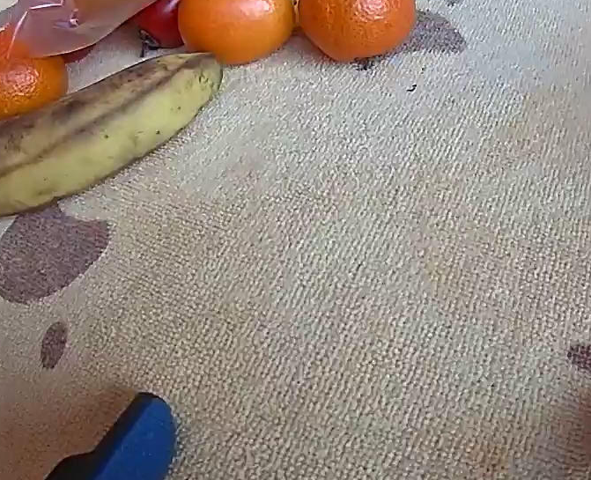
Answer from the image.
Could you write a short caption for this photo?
Assorted fruit gathered at the edge of a beige carpet-like surface with dark patches.
Distance between the surface at [433, 209] and the point located at [438, 214] please
Measure in cm. Just the number.
0.2
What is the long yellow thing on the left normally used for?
It is normally peeled and eaten as a snack or used in cooking and baking.
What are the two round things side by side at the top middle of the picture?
They are orange citrus fruits that look like mandarins or oranges.
